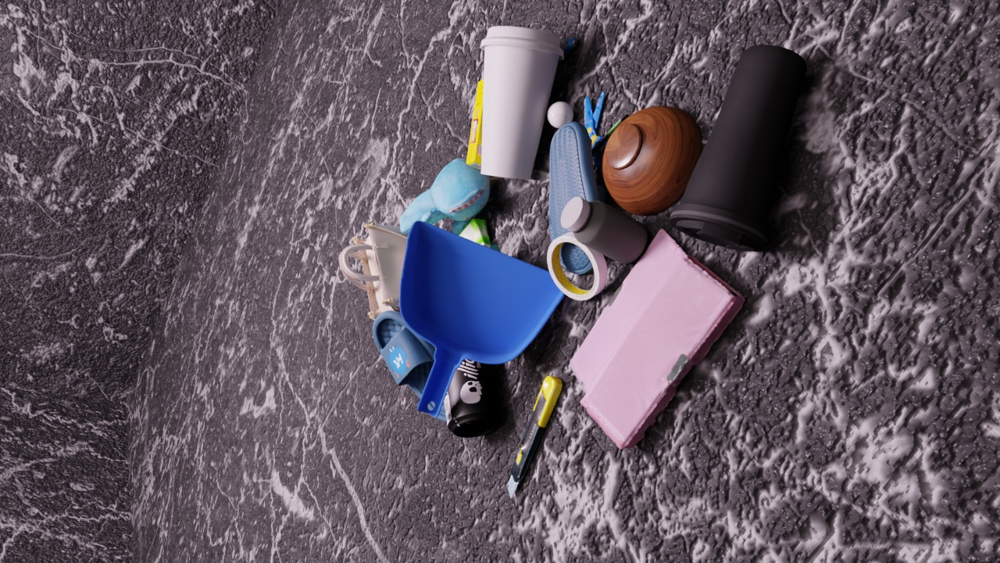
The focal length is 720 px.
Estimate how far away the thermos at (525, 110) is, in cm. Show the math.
Edge pixels: (524, 27), (509, 178)
Actual size across the view ≈ 24.0 cm
Size in pixels = √((524 - 509)² + (178 - 27)²) = 152 px
Depth = focal length · actual size / size in pixels = 720 · 24.0 / 152 = 113.7 cm
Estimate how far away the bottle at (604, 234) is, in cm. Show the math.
Edge pixels: (564, 207), (644, 250)
Actual size across the view ≈ 11.7 cm
Size in pixels = √((644 - 564)² + (250 - 207)²) = 91 px
Depth = focal length · actual size / size in pixels = 720 · 11.7 / 91 = 92.6 cm
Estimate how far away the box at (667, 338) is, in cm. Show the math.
Edge pixels: (702, 265), (588, 415)
Actual size across the view ≈ 23.1 cm
Size in pixels = √((702 - 588)² + (415 - 265)²) = 188 px
Depth = focal length · actual size / size in pixels = 720 · 23.1 / 188 = 88.5 cm
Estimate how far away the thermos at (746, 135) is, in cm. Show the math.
Edge pixels: (768, 45), (715, 244)
Actual size across the view ≈ 22.6 cm
Size in pixels = √((768 - 715)² + (244 - 45)²) = 206 px
Depth = focal length · actual size / size in pixels = 720 · 22.6 / 206 = 79.0 cm
